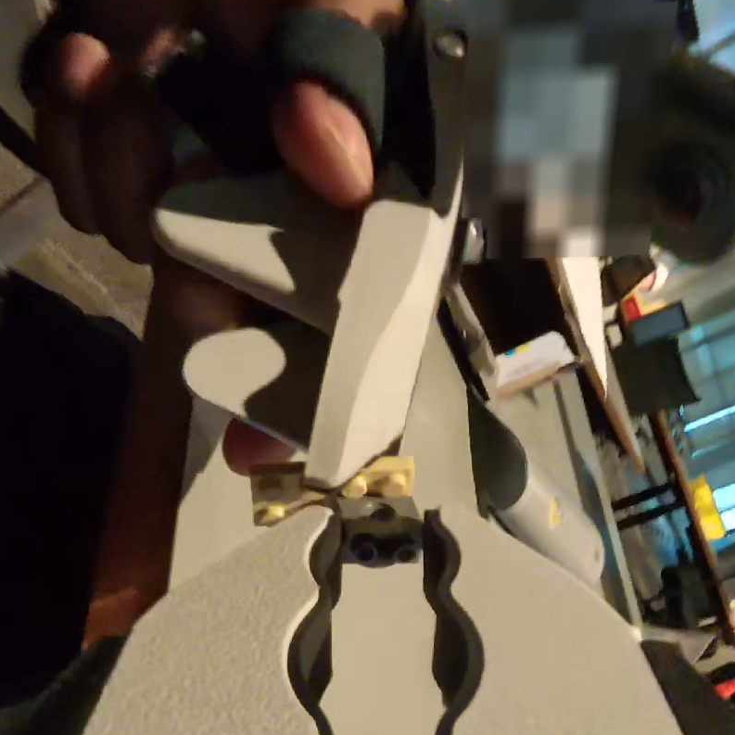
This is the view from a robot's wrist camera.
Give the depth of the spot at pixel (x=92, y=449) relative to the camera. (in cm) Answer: 29 centimetres
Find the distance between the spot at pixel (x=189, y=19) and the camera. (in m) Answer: 0.22 metres
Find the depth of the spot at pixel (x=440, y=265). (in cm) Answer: 16 centimetres
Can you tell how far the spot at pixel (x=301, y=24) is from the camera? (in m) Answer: 0.17 metres
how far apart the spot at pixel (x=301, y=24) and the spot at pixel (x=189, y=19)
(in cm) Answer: 6 centimetres
